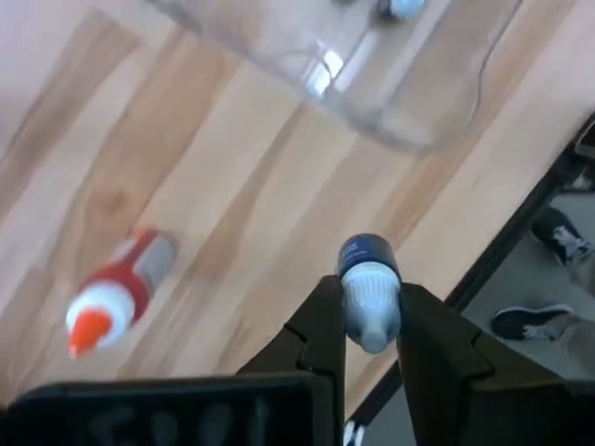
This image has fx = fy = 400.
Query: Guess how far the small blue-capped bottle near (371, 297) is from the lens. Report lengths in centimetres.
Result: Around 9.3 cm.
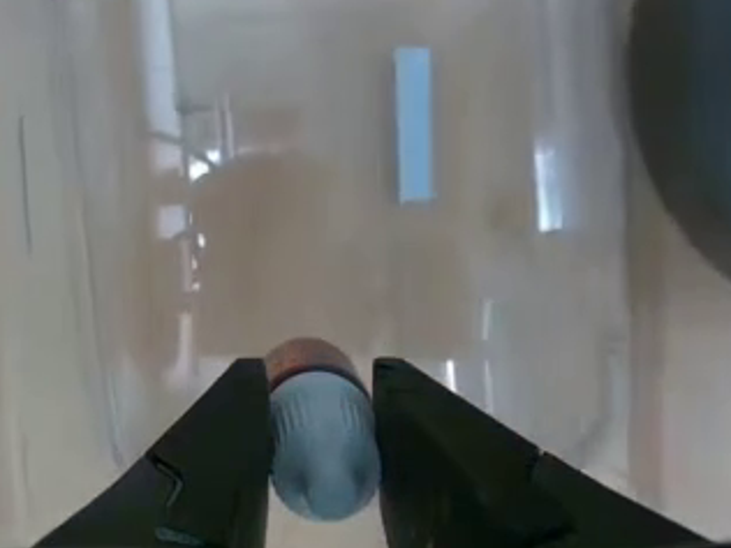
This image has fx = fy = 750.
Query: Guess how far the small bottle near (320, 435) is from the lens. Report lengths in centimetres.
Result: Around 9.7 cm.
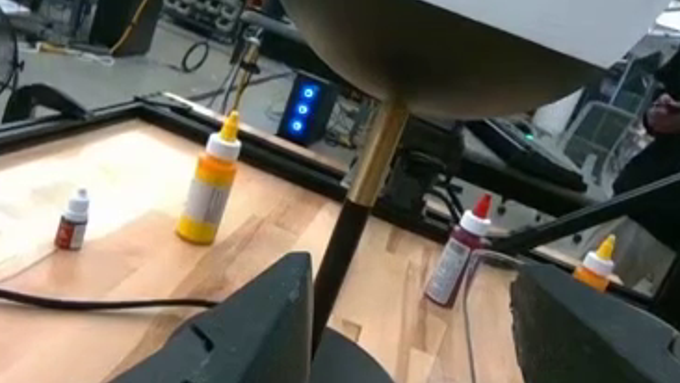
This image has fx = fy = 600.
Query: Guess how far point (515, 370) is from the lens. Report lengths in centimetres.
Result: Around 55.0 cm.
